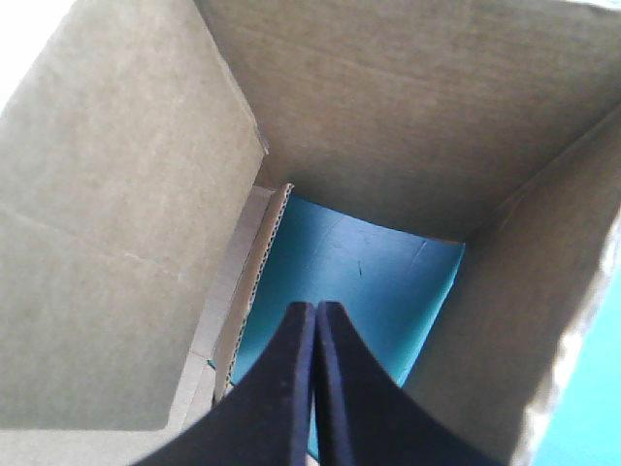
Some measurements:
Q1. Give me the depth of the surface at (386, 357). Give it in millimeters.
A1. approx. 246 millimetres

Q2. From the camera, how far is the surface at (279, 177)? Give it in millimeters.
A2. approx. 243 millimetres

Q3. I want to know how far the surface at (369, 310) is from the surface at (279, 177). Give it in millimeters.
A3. approx. 83 millimetres

